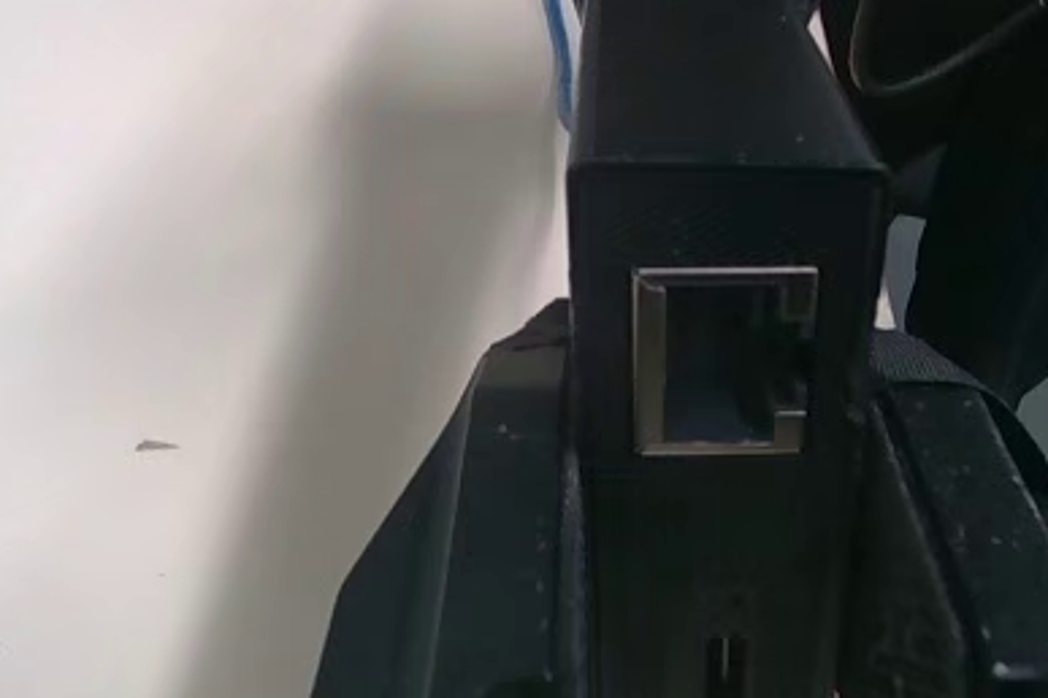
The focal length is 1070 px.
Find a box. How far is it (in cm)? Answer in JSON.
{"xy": [716, 385], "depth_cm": 6.9}
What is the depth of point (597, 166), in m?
0.064
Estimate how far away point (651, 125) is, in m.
0.069
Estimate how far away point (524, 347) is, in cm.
8.0
